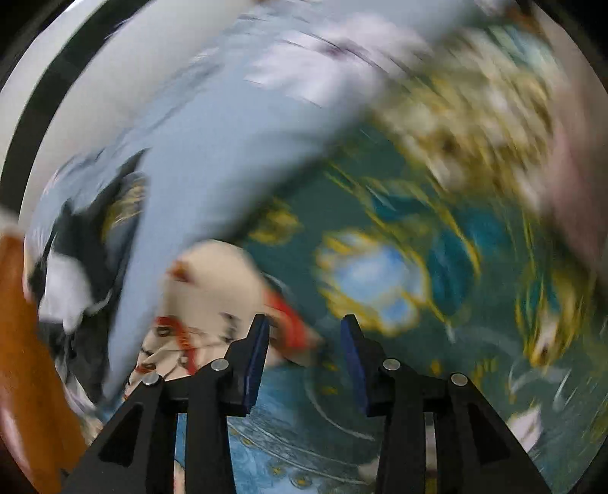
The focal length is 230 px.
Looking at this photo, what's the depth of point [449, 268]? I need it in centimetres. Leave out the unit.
13.3
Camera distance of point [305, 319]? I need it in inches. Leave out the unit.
6.8
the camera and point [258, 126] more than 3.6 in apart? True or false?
true
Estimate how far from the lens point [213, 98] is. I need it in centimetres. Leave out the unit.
27.0
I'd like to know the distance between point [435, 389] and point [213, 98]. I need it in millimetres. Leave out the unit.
397
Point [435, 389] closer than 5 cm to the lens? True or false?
false
